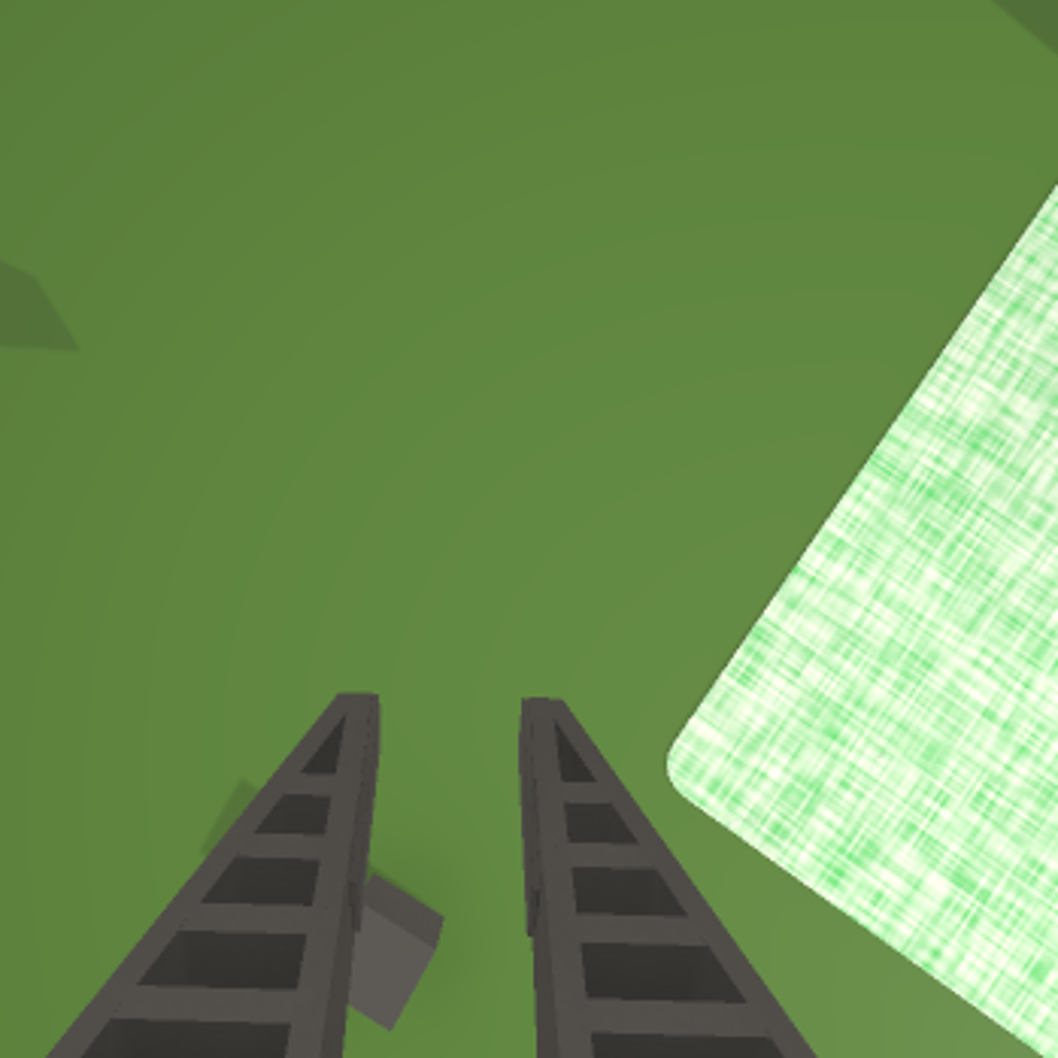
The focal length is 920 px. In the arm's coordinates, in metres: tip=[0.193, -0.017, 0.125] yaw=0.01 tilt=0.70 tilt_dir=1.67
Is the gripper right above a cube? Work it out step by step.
Cube: pixel (389, 950)
Going straight down, the gripper lands at: (475, 675)
Gap right in the picture ≈ -0.015 m
Gap up in the picture ≈ -0.054 m
Picture right, in the arm's axes = (cos(yaw), sin(yaw)) = (cos(0.01), sin(0.01)) = (1.000, 0.010)
Picture up, in the arm's axes = (-sin(yaw), cos(yaw)) = (-0.010, 1.000)
Move = gap right × picture right + gap up × picture up = -0.015 × (1.000, 0.010) + (-0.054) × (-0.010, 1.000) = (-0.014, -0.054) m
Goal = tip + move = (0.193, -0.017) + (-0.014, -0.054) = (0.179, -0.071) m
Distance to move = √((-0.014)² + (-0.054)²) = 0.056 m
Lined up (within 0.02 m)? 0.056 ≥ 0.02, so no
